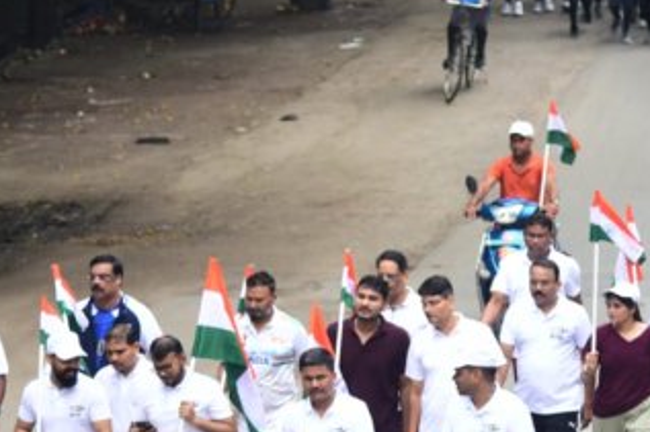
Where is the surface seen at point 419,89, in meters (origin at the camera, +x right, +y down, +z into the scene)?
(1.14, -1.54, 28.84)

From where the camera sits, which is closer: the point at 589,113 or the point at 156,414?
the point at 156,414

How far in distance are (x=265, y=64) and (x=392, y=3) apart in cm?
513

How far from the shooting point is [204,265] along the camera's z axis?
2112cm

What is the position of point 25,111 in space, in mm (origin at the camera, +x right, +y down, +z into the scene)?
(-3614, -1260, 29153)

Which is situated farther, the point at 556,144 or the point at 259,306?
the point at 556,144

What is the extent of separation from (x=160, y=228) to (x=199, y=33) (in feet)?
38.0

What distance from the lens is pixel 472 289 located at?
19.6 m

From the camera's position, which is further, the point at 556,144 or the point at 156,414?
the point at 556,144

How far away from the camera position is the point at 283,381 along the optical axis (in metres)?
13.1

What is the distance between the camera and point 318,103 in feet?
93.4

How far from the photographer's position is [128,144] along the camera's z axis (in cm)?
2699

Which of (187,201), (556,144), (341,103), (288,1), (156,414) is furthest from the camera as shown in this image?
(288,1)

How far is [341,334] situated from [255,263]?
831cm

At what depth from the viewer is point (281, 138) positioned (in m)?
26.7

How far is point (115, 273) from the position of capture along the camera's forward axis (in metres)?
13.6

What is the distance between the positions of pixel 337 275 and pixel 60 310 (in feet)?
20.0

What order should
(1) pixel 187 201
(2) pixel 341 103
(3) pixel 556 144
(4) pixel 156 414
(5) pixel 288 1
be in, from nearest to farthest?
(4) pixel 156 414, (3) pixel 556 144, (1) pixel 187 201, (2) pixel 341 103, (5) pixel 288 1

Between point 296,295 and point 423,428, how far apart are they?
21.8ft

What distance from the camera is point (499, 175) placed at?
53.9 ft

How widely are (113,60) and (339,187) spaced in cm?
889

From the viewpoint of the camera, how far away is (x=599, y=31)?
31804mm

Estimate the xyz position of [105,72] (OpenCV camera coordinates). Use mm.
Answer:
(-2845, -1862, 31271)
